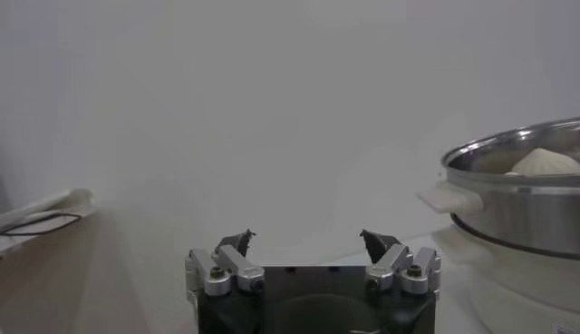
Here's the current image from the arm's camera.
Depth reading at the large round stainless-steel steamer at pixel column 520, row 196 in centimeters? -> Roughly 27.0 cm from the viewpoint.
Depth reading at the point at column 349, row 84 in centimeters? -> Roughly 62.2 cm from the viewpoint.
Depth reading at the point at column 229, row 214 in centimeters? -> Roughly 67.0 cm from the viewpoint.
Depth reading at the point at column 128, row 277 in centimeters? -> Roughly 69.4 cm from the viewpoint.
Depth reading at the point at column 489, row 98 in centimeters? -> Roughly 63.2 cm from the viewpoint.
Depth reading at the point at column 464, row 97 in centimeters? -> Roughly 63.2 cm from the viewpoint.
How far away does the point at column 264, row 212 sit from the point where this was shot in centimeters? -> Approximately 67.2 cm.
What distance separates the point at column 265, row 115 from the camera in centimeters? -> About 62.8 cm.
